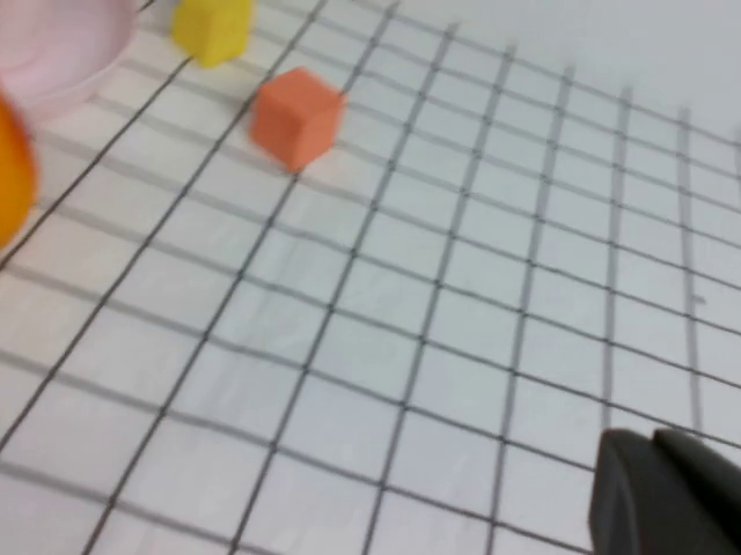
Suppose the image is mirrored top-to-bottom; is the orange cube at (x=296, y=115) then positioned lower in it than the cup? No
If you number the objects in this photo along a horizontal line so that the orange cube at (x=296, y=115) gets a larger number than the cup, do you start counting from the left or right? Left
With sorted(objs, key=lambda o: o.x), would the cup appear before or after a detection at the image's centre column? Before
